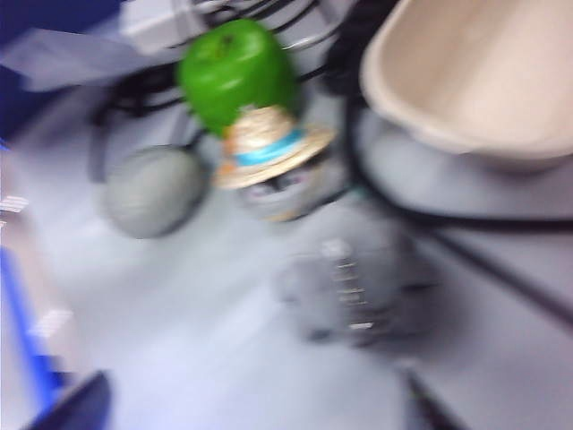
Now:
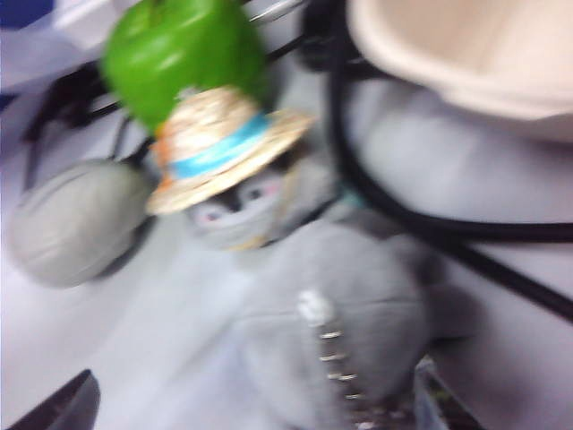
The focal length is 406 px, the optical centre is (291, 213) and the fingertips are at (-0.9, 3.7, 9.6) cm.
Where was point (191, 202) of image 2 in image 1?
[250, 183]
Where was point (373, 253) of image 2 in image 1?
[375, 223]
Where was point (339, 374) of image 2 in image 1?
[353, 289]
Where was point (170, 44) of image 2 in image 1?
[233, 71]
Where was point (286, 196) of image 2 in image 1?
[313, 185]
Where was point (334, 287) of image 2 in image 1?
[351, 238]
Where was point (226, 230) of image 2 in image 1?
[268, 204]
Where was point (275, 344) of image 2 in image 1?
[309, 271]
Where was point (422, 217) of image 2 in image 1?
[402, 209]
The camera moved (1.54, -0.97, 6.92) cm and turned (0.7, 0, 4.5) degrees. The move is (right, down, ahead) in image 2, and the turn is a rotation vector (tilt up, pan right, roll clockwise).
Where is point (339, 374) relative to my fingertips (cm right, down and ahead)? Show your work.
Same point in image 1: (353, 289)
Lens distortion: small
With the camera's turn undone = (353, 289) rotated by (-0.7, 0, -4.5) degrees = (359, 289)
Shift in y = 289 - 374 = -85 px
Pixels from centre = 289 - 213 = 76 px
Depth = (focal length * move down - pixels from centre * move ahead) / shift = (406 * (-0.97) - 76 * 6.92) / (-85) = (-393.82 - 525.92) / (-85) = -919.74 / (-85) = 10.8 cm
Right of the camera = (x - centre x) * depth / focal length = (339 - 291) * 10.8 / 406 = 1.3 cm
Down from the camera = (y - centre y) * depth / focal length = (374 - 213) * 10.8 / 406 = 4.3 cm
Offset = (right, down, depth) - fingertips = (1.3, 4.3, 10.8) - (-0.9, 3.7, 9.6) = (2.2, 0.6, 1.2) cm
Between the fingers? maybe
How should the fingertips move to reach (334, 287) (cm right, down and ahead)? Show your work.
Same point in image 1: (351, 238)
Lens distortion: small
With the camera's turn undone = (351, 238) rotated by (-0.7, 0, -4.5) degrees = (353, 238)
Shift in y = 238 - 287 = -49 px
Pixels from centre = 238 - 213 = 25 px
Depth = (focal length * move down - pixels from centre * move ahead) / shift = (406 * (-0.97) - 25 * 6.92) / (-49) = (-393.82 - 173) / (-49) = -566.82 / (-49) = 11.6 cm
Right of the camera = (x - centre x) * depth / focal length = (334 - 291) * 11.6 / 406 = 1.2 cm
Down from the camera = (y - centre y) * depth / focal length = (287 - 213) * 11.6 / 406 = 2.1 cm
Offset = (right, down, depth) - fingertips = (1.2, 2.1, 11.6) - (-0.9, 3.7, 9.6) = (2.1, -1.6, 2.0) cm
Between the fingers? no
